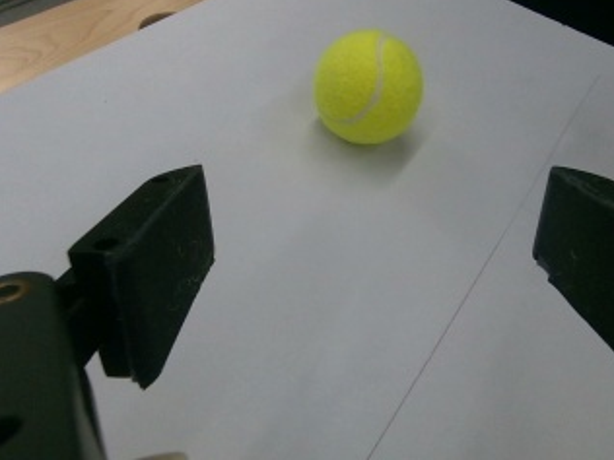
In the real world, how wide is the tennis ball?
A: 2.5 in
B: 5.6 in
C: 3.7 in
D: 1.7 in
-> A
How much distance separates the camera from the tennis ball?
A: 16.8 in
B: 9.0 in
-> B
